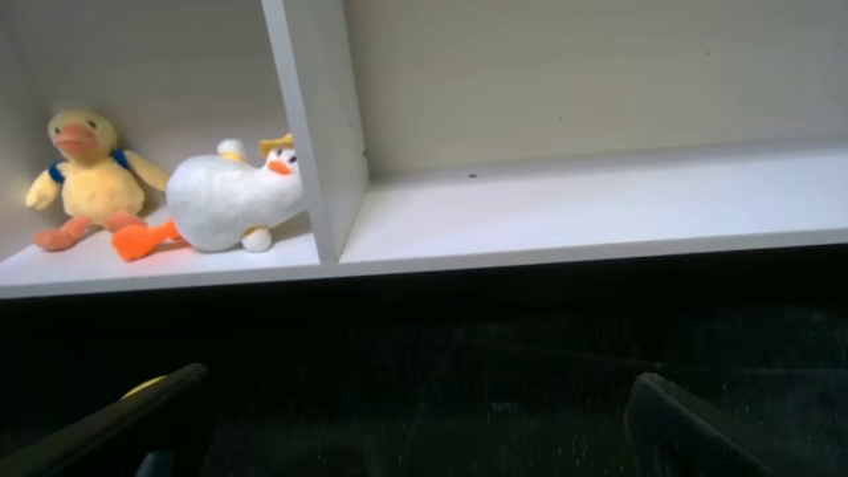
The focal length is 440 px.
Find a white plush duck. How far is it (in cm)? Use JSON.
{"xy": [233, 199], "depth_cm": 32.3}
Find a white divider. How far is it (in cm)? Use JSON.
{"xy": [308, 28], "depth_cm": 28.9}
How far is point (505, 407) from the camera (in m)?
0.299
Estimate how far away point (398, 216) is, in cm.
38.3
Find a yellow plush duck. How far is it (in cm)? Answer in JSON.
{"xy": [93, 178], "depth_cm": 39.4}
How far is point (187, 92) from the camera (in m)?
0.425
